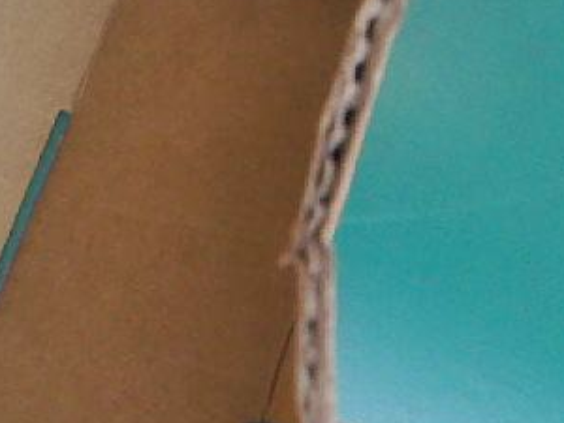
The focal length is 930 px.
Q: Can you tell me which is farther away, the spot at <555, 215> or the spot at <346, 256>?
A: the spot at <555, 215>
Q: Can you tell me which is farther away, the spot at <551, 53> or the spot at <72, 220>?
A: the spot at <551, 53>
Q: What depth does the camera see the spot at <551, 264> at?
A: approximately 35.4 centimetres
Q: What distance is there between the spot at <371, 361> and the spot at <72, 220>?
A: approximately 11.4 centimetres
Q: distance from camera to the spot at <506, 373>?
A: approximately 34.2 centimetres
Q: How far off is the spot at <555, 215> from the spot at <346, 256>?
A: approximately 9.7 centimetres
